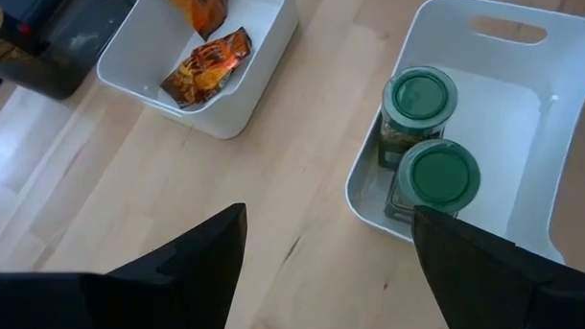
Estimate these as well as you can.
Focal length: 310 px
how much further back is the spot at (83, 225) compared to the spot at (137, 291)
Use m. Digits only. 0.299
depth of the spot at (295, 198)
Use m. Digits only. 0.307
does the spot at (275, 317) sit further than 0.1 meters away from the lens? yes
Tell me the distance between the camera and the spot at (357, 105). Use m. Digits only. 0.322
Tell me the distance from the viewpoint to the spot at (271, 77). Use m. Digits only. 0.352
